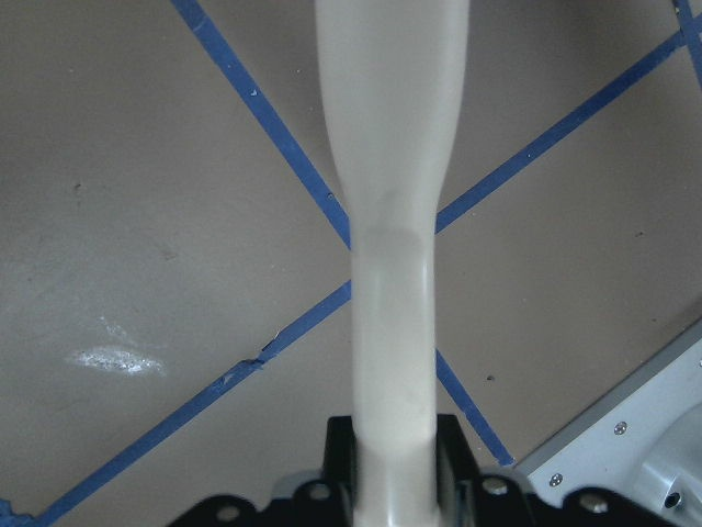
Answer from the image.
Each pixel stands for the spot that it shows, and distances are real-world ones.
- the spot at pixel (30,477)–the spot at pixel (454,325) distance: 0.25 meters
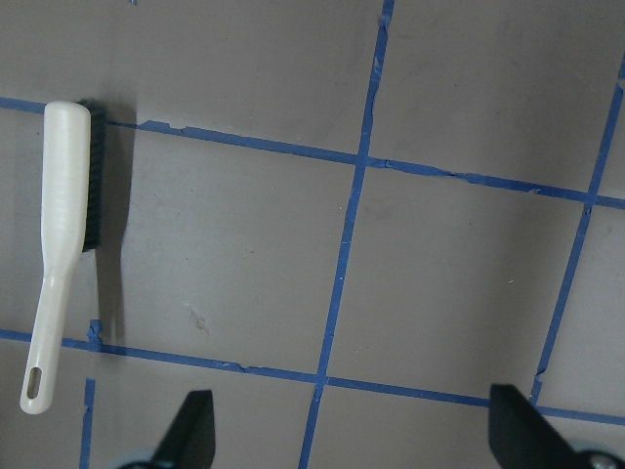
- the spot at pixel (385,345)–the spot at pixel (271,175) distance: 0.22 meters
